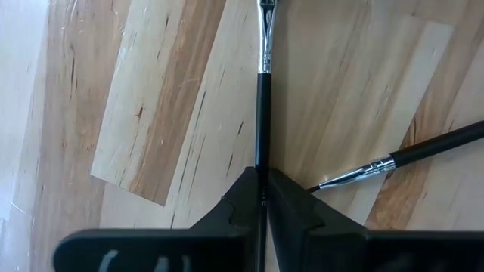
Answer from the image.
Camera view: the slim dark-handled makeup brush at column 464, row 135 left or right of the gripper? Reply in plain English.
Relative to the end effector, the slim dark-handled makeup brush at column 464, row 135 falls on the right.
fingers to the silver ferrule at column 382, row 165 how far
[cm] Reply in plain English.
The silver ferrule at column 382, row 165 sits 4.7 cm from the gripper's fingertips.
